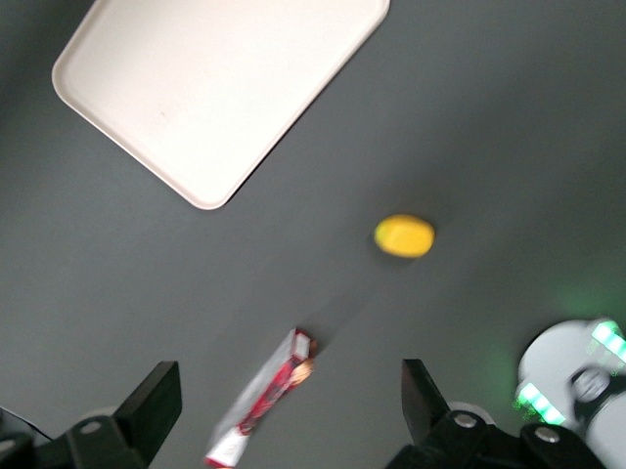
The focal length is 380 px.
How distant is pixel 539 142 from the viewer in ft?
1.778

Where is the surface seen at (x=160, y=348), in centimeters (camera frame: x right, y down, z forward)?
(-25.8, 18.1, 62.9)

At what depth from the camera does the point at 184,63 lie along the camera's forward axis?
20.21 inches

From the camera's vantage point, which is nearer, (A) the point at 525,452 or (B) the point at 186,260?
(A) the point at 525,452

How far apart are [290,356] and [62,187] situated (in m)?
0.424

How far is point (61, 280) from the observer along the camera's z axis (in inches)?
23.24

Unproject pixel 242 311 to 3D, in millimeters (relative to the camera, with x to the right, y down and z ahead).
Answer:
(-119, 116, 614)

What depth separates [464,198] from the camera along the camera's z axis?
1.849 ft

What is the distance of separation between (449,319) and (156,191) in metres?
0.499

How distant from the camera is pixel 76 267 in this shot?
586mm

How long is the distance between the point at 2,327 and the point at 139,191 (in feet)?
1.068

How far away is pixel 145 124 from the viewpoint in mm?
530

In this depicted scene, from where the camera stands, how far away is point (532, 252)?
1.931 ft

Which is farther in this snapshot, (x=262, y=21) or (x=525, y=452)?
(x=262, y=21)

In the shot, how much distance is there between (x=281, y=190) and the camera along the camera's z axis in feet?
1.829

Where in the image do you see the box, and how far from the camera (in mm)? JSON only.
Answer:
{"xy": [264, 401], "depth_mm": 619}

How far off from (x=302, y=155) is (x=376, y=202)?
128 millimetres

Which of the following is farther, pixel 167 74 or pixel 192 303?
pixel 192 303
